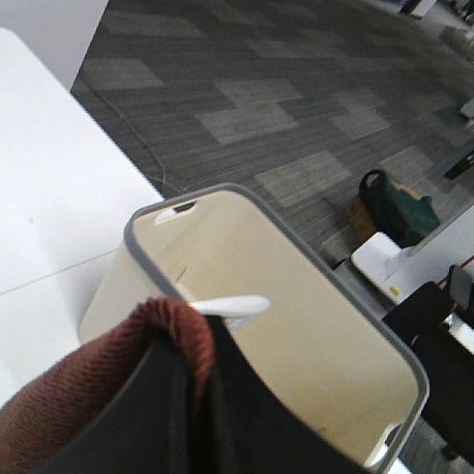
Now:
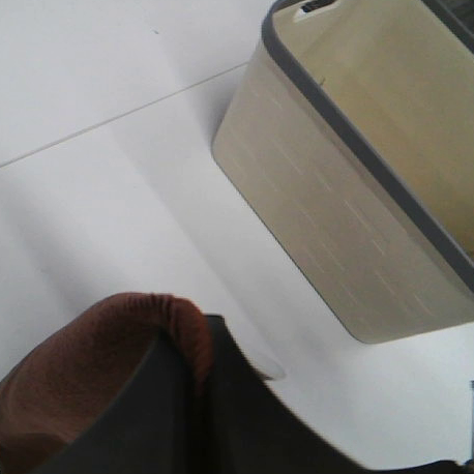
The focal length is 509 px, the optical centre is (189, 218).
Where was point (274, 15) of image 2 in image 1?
[135, 221]
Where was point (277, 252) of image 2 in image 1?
hidden
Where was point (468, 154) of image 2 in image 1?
[308, 337]
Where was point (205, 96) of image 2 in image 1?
[75, 280]
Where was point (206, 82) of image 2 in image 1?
[77, 267]
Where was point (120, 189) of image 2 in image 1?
out of view
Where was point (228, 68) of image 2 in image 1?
[99, 254]
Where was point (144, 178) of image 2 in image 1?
[5, 366]
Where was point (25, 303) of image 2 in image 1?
out of view
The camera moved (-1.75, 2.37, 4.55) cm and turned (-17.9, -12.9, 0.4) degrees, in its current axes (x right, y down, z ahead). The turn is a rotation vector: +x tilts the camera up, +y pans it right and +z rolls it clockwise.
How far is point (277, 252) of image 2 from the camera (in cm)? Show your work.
Match in image 1: hidden, so can't triangulate
Estimated depth ≈ 62.7 cm
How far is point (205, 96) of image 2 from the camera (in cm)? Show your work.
Match in image 1: (75, 280)
Lens distortion: small
With the camera's turn undone = (75, 280) rotated by (17.9, 12.9, -0.4) degrees = (192, 120)
Parallax in y = 120 - 96 = 24 px
Pixels from centre = 120 - 218 = -98 px
Depth = (focal length * move down - pixels from centre * move ahead) / parallax = (509 * 2.37 - (-98) * 4.55) / 24 = (1206.33 - (-445.9)) / 24 = 1652.23 / 24 = 68.8 cm
